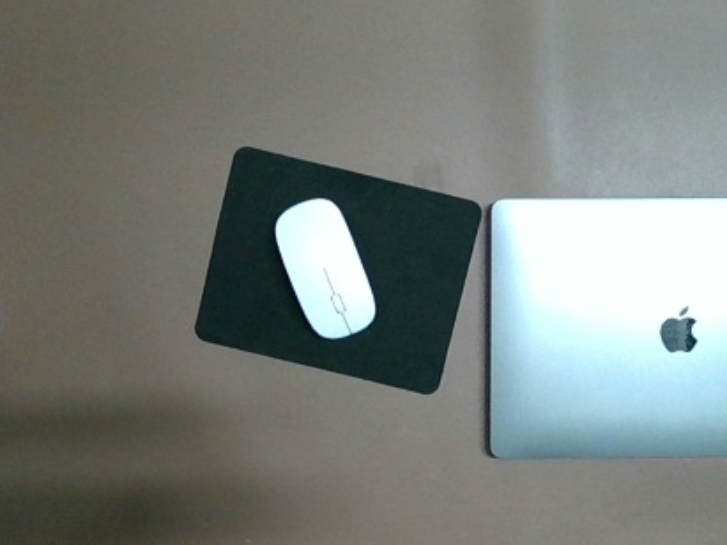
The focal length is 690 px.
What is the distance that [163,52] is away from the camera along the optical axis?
57.2cm

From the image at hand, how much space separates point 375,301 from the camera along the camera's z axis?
55.9 cm

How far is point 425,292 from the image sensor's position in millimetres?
558

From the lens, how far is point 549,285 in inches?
21.57

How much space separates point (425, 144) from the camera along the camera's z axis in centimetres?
56.1

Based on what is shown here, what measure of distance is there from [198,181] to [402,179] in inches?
6.48

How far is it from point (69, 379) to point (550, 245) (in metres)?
0.410

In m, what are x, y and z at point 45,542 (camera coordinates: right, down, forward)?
(-0.270, 0.228, 0.567)

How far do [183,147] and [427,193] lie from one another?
0.200m

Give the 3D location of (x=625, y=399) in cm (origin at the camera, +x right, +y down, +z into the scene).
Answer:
(21.3, 10.3, 54.2)

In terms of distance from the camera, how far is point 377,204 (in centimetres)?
56.1

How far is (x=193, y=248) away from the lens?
22.34 inches

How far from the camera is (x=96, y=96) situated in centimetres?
57.4

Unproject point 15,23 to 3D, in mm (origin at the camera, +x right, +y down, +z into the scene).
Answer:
(-279, -198, 578)

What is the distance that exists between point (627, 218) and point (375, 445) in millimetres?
274

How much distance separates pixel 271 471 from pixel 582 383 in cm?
26.6

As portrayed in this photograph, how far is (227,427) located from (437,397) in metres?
0.176

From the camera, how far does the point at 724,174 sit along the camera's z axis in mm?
550
